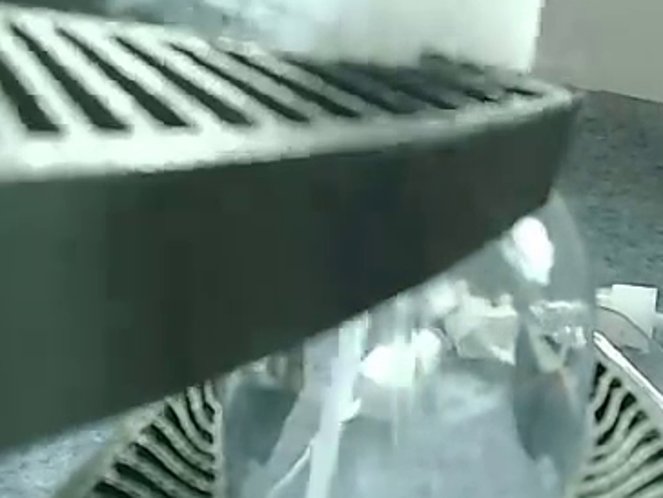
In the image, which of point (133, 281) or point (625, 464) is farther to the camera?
point (625, 464)

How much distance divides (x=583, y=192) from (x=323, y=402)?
32.4 centimetres

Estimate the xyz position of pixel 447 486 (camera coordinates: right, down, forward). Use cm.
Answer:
(1.3, 2.7, 9.7)

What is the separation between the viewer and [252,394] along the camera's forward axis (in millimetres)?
101

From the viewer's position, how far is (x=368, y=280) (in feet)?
0.199

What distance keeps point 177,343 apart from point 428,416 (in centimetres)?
4.7

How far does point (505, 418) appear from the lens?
0.096 metres

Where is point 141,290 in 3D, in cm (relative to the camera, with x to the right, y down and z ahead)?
(-1.1, 0.2, 5.2)

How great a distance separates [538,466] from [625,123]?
381 millimetres

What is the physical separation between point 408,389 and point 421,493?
0.013 meters

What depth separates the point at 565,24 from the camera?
17.74 inches

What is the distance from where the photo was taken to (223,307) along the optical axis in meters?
0.055

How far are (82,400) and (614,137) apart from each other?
422 millimetres

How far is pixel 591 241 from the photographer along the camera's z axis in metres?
0.359

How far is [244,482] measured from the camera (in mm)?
103

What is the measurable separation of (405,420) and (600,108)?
40.4 cm

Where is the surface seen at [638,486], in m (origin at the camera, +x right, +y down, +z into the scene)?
(0.034, 0.027, 0.091)

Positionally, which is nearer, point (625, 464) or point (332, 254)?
point (332, 254)

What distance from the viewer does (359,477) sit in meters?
0.096

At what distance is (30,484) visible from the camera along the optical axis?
27.9cm
